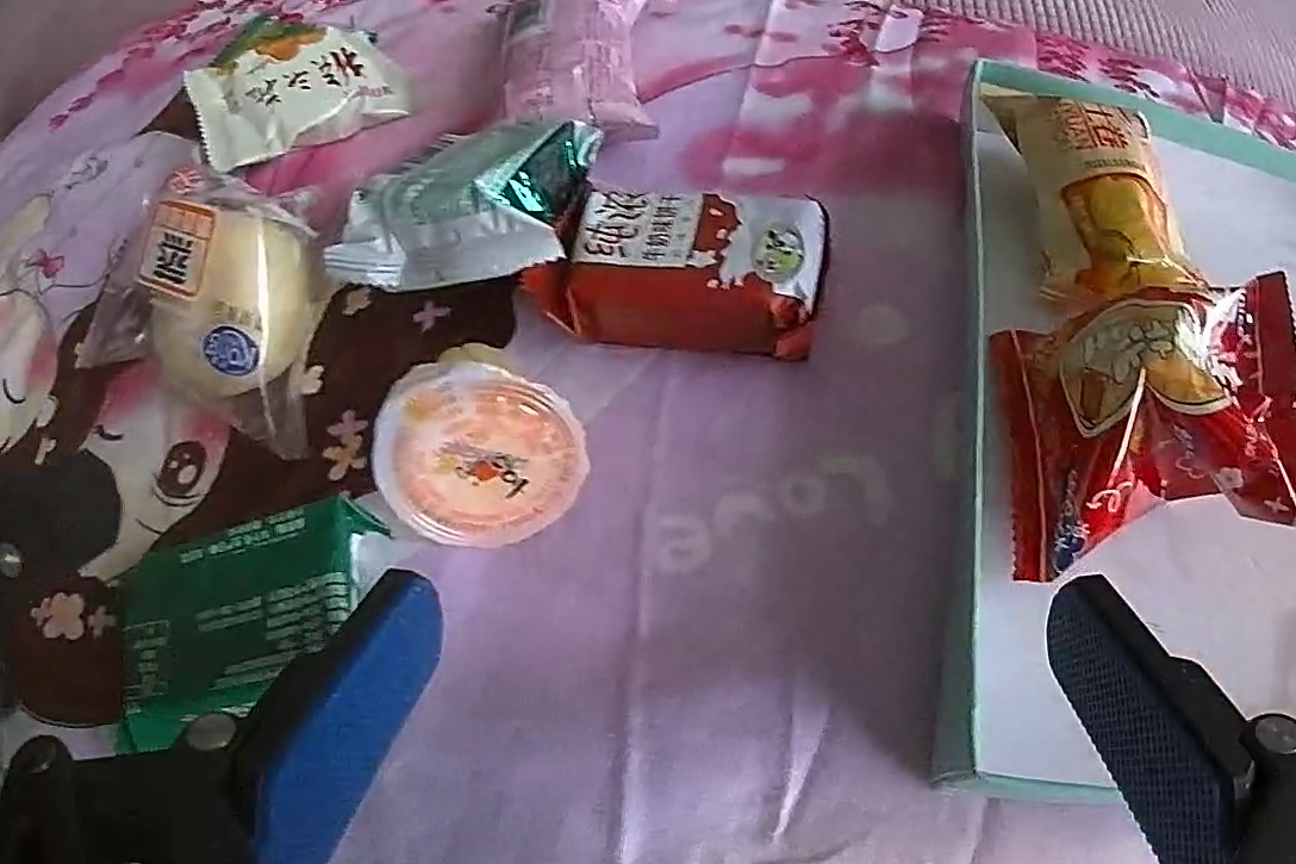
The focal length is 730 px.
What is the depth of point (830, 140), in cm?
24.9
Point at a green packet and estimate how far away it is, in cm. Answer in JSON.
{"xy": [244, 613], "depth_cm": 12.2}
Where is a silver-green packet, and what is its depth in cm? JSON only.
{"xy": [463, 212], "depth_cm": 16.8}
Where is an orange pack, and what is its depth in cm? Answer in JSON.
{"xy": [1102, 200], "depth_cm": 18.2}
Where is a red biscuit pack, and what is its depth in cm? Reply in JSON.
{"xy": [690, 271], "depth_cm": 18.1}
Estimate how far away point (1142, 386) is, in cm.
13.2
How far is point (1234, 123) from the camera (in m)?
0.279
